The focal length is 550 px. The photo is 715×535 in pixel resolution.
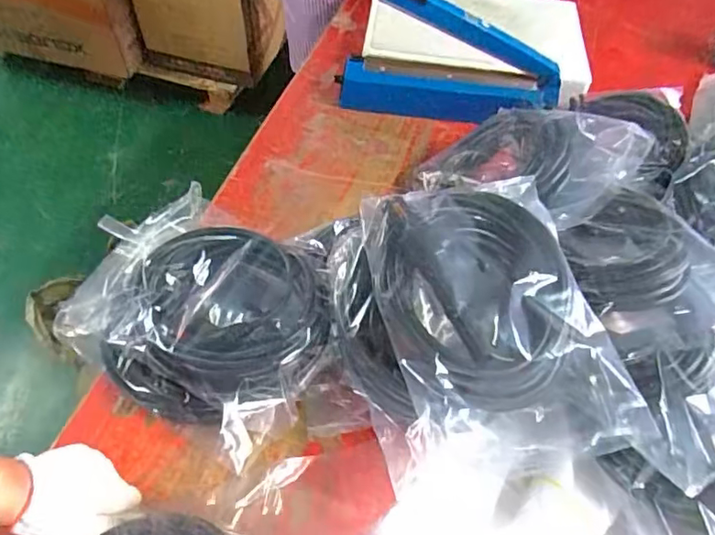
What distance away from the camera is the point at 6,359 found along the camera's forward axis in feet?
4.91

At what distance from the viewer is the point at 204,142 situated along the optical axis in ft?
6.82

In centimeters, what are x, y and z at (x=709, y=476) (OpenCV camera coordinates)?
(34.8, 20.7, 54.9)

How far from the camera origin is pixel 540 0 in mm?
1224

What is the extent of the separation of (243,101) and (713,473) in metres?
1.85

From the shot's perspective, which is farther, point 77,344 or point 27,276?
point 27,276

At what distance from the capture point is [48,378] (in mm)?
1477

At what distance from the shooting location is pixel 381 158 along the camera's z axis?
0.97m

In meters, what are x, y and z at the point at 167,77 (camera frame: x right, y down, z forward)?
(-0.666, -0.666, 1.942)

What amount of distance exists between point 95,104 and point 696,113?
1917 mm

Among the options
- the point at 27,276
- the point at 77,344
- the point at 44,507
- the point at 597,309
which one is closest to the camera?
the point at 44,507

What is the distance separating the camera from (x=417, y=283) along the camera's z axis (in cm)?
66.5

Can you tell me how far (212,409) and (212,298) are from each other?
0.15 metres

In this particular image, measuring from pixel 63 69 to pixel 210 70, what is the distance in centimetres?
55.1

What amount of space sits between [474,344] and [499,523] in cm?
23.5

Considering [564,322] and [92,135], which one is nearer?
[564,322]

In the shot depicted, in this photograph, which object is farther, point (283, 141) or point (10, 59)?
point (10, 59)

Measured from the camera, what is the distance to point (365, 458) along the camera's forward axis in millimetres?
669

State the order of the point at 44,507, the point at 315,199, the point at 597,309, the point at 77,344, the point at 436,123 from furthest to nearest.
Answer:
1. the point at 436,123
2. the point at 315,199
3. the point at 77,344
4. the point at 597,309
5. the point at 44,507

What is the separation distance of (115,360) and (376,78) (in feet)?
2.13

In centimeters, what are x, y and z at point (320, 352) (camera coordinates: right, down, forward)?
(-4.5, 10.3, 67.5)

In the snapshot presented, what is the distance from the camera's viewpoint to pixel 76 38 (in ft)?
6.04

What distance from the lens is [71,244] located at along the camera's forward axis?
1804 mm
